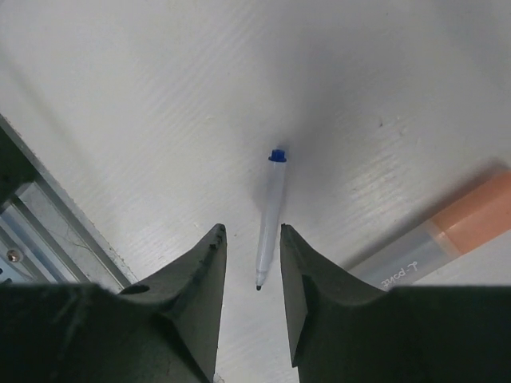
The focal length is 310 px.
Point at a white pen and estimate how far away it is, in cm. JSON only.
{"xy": [268, 229], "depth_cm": 18.3}
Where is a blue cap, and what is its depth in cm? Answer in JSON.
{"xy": [277, 155], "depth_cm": 16.6}
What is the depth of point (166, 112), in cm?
17.6
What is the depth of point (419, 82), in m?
0.145
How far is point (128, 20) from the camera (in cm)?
16.5
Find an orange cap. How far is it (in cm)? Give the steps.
Pixel: (477, 217)
Opposite edges: (467, 195), (494, 237)
Size in the image = √((494 - 467)² + (237 - 195)²) = 50 px
Actual size ≈ 2.3 cm
Distance from the camera = focal length × actual size / size in the image = 310 × 2.3 / 50 = 14.3 cm
